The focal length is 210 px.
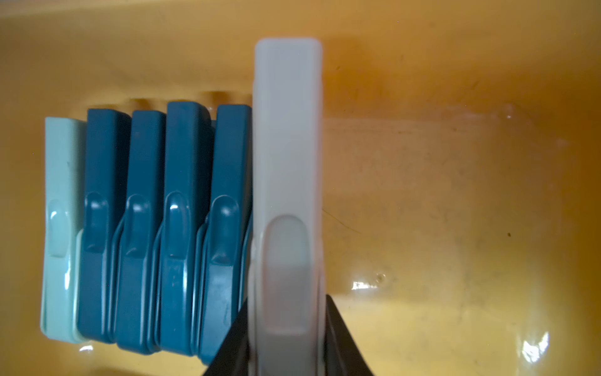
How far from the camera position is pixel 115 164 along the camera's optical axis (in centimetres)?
13.4

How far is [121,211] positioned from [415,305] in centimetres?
20.1

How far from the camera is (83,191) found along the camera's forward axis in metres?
0.139

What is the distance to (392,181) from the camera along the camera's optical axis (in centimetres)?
13.9

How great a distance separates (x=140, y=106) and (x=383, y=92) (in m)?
0.173

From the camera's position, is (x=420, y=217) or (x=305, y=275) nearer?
(x=305, y=275)

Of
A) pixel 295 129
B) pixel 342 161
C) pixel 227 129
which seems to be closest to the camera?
pixel 295 129

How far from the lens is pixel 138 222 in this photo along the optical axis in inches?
5.12

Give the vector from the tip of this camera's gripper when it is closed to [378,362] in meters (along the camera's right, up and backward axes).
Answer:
(0.053, -0.059, -0.048)

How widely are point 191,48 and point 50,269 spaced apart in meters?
0.163

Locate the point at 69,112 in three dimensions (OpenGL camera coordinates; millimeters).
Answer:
(-161, 51, -152)

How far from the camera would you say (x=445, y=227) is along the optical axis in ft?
0.442

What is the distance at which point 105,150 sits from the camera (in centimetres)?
13.3

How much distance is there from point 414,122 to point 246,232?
4.90 inches

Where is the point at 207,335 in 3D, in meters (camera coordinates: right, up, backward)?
(-0.049, -0.079, -0.121)

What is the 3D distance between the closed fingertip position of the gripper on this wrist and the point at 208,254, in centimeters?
6.2

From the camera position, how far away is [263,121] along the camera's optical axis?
0.236ft

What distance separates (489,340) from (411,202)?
9.2 cm

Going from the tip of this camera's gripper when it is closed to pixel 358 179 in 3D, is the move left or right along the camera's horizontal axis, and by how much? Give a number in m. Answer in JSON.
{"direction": "right", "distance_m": 0.039}

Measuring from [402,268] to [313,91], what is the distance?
0.123 meters

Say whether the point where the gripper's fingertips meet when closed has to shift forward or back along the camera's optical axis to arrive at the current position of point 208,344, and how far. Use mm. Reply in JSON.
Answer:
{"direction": "forward", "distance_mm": 27}

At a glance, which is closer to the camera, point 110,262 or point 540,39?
point 540,39

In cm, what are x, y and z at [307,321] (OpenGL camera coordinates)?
(0.5, -4.4, -7.4)

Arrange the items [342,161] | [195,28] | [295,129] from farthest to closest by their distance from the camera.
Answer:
[342,161] → [195,28] → [295,129]

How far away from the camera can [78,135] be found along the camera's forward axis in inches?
5.32

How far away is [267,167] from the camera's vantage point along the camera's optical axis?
0.236 ft
